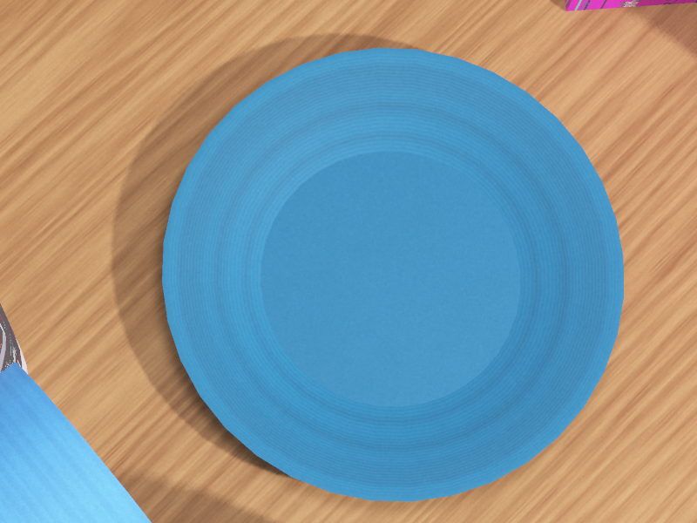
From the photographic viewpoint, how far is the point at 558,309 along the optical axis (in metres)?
1.012

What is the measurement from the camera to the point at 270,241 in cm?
101.7

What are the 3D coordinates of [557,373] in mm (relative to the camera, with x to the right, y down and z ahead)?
(99, 53, 1001)

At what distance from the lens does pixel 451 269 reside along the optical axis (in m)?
1.020

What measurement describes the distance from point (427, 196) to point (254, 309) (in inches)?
3.99

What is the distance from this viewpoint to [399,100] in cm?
102.7

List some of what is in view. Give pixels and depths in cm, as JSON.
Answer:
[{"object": "plate", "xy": [393, 275], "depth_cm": 101.8}]

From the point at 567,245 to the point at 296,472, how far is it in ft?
0.564

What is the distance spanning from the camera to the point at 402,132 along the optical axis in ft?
3.379

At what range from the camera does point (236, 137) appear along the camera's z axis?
39.80 inches

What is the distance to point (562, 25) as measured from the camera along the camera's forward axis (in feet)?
3.463

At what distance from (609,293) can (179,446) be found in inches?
8.54

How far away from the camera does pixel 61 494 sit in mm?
672

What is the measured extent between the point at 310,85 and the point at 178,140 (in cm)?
7.0

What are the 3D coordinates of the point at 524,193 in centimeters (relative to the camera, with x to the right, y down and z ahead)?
(8.6, -3.3, 102.6)
